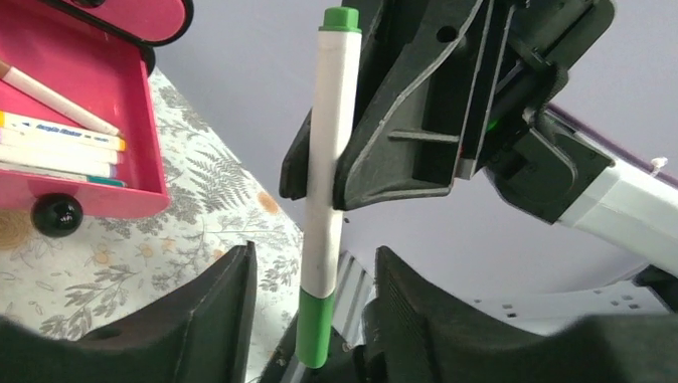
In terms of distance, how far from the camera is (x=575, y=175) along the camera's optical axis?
278mm

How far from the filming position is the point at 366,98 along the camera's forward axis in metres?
0.170

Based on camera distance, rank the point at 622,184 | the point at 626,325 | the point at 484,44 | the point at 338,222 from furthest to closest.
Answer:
the point at 622,184 > the point at 484,44 > the point at 338,222 > the point at 626,325

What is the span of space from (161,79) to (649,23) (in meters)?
0.670

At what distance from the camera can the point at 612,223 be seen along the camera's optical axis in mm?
313

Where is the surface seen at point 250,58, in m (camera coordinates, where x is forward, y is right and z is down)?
(0.681, -0.140, -0.210)

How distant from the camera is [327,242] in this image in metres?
0.141

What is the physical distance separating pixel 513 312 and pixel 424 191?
0.892 feet

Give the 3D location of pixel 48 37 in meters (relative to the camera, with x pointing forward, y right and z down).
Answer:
(0.349, -0.243, -0.129)

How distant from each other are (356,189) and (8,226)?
0.982ft

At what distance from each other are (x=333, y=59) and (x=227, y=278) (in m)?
0.069

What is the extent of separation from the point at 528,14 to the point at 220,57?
1.807 feet

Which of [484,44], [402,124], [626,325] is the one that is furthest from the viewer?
[484,44]

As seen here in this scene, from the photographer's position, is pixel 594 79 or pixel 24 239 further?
pixel 594 79

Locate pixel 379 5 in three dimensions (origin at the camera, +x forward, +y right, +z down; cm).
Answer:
(17.3, 1.6, -7.4)

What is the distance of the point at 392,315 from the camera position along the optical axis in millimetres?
110

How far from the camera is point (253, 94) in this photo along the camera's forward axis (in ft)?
2.283

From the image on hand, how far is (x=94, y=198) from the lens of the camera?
11.66 inches

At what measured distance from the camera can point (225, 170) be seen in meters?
0.601

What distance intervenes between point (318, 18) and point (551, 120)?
17.55 inches

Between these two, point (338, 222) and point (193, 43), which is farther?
point (193, 43)

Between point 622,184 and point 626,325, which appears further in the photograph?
point 622,184

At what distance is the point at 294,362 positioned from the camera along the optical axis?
0.444m
